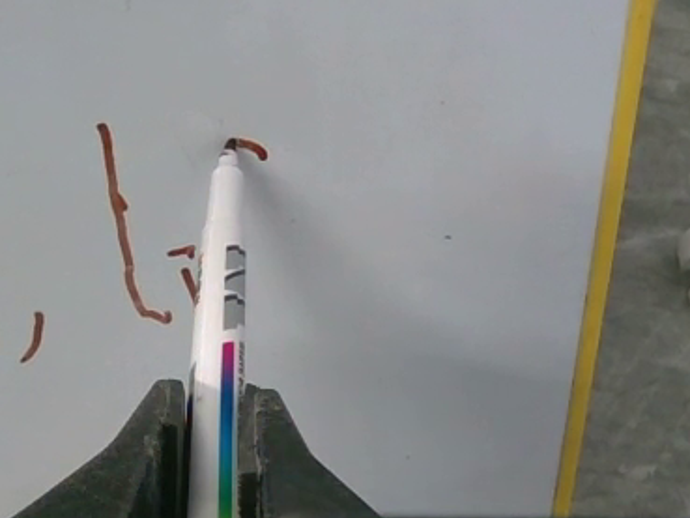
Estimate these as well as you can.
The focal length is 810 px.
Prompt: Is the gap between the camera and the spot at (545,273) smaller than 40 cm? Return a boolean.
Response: True

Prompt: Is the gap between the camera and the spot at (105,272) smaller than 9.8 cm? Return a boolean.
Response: False

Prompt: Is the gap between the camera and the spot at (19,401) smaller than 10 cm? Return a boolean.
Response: False

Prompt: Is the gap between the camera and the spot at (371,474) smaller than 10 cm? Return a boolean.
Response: False

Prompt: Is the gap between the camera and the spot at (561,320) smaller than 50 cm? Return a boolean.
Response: True

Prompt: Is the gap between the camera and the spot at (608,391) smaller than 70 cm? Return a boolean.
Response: True

